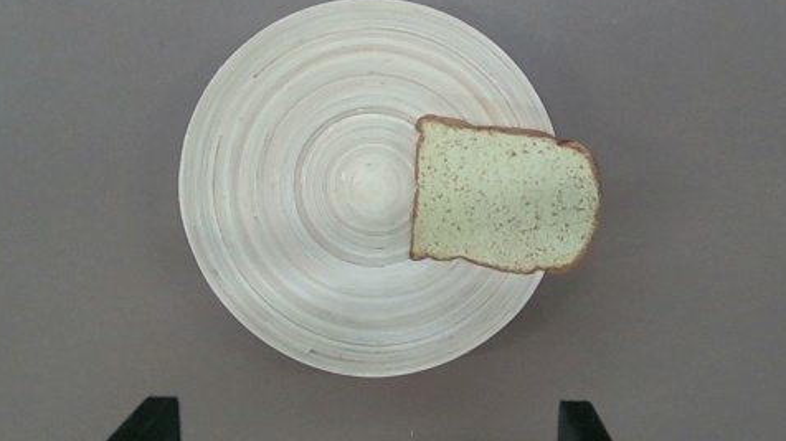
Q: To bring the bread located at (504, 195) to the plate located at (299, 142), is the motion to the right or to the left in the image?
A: left
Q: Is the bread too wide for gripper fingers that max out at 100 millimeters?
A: yes
